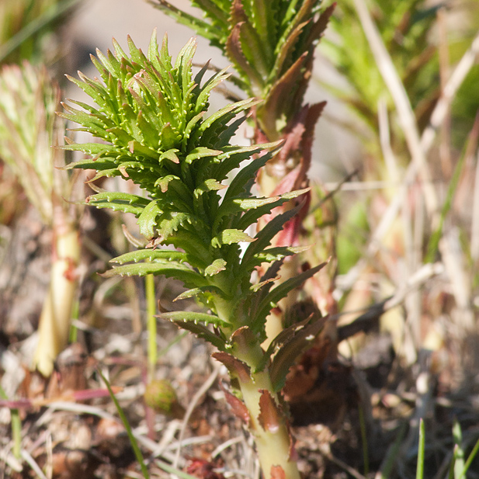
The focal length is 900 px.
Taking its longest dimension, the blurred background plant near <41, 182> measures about 6.2 cm.
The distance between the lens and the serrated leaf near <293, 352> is 13.1 cm.
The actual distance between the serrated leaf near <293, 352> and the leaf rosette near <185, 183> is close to 3.1 cm.
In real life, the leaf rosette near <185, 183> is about 4.4 cm long.
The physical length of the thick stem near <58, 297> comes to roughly 3.1 cm.
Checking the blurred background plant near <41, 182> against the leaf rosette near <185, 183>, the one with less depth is the leaf rosette.
